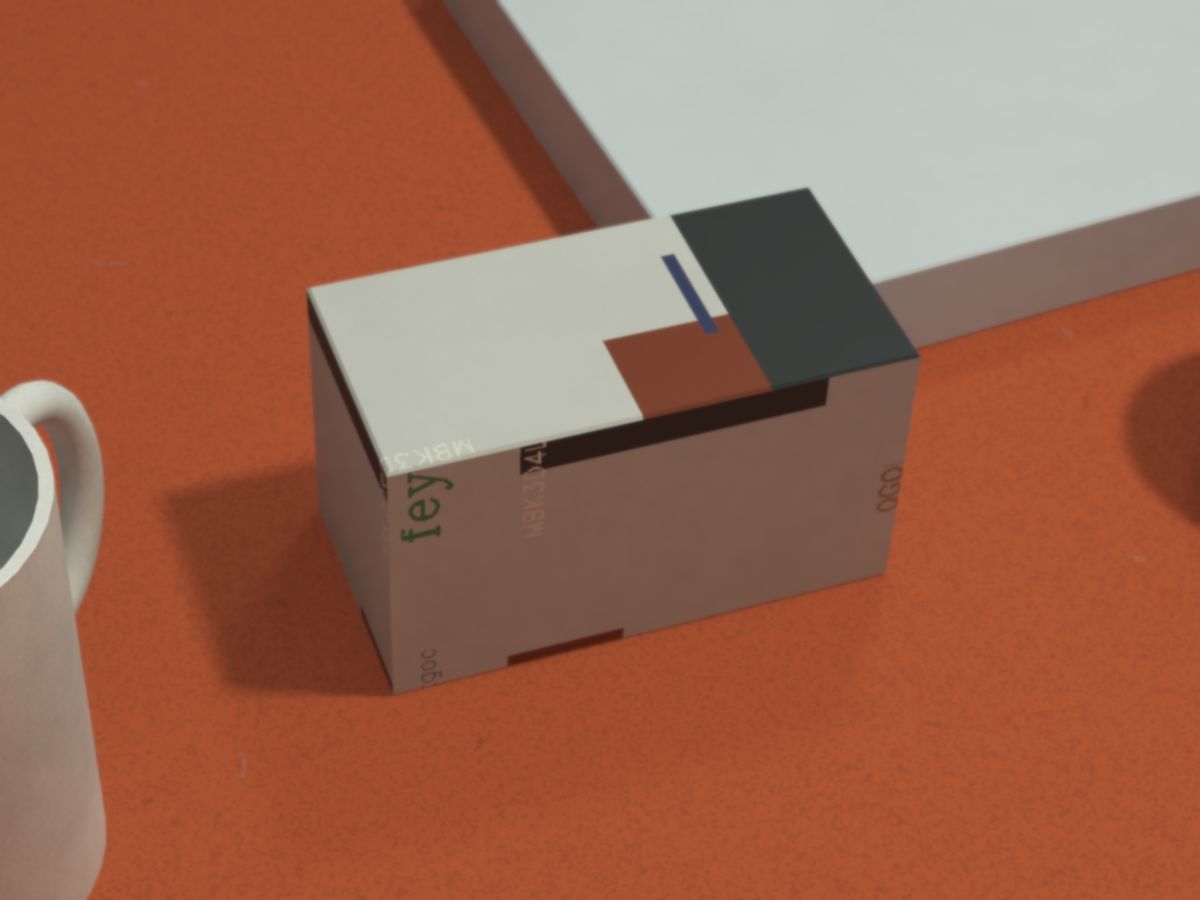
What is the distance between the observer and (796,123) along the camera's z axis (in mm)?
769

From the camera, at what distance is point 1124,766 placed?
25.18 inches

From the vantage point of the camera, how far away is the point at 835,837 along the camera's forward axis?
62.1 cm

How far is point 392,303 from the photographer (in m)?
0.636

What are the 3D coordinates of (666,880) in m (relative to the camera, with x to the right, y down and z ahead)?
(0.015, 0.099, 0.610)

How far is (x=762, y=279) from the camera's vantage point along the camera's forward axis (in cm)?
64.7

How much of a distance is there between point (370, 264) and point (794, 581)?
17.2 centimetres

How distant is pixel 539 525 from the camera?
0.623 metres

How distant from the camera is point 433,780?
2.063 feet

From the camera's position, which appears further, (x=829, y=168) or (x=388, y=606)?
(x=829, y=168)

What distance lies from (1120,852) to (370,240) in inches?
11.33

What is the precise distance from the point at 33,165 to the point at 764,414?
27.8 centimetres

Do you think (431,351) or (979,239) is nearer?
(431,351)

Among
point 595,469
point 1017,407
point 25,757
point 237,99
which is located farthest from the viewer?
point 237,99

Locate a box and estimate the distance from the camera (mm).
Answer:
(606,433), 610 mm

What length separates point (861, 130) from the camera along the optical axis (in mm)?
767

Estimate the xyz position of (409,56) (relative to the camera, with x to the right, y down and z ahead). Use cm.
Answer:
(-6.0, -12.5, 83.8)

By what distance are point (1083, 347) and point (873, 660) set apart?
0.454ft
